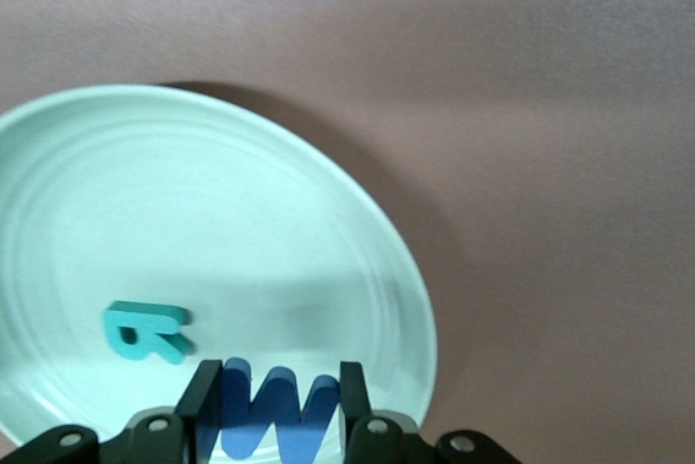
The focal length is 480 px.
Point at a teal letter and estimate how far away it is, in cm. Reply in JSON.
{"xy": [148, 331], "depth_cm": 19.7}
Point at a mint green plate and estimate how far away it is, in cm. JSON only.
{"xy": [60, 203], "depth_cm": 18.8}
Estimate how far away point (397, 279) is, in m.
0.17
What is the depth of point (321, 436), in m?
0.15
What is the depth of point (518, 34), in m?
0.15
